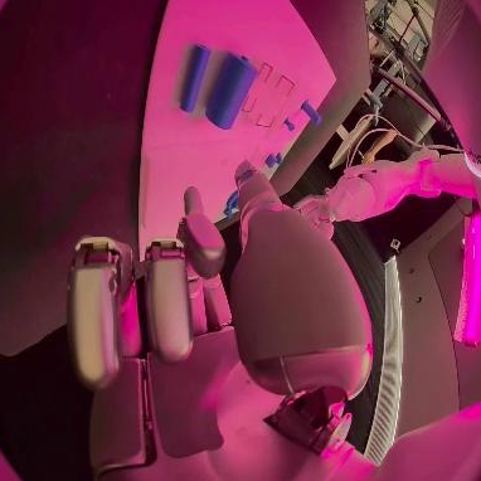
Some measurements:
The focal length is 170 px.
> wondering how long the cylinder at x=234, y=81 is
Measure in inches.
2.4
